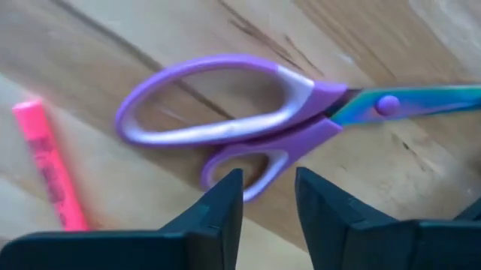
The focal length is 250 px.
[request] If this photo were printed as a transparency, would the blue-green blades appear on the left or right when viewed face-up?
[reply] right
[request] If someone wants to set a spoon beside the blue-green blades on the same side as the gripper, which side, left or right, in the camera's view should they use?
[reply] left
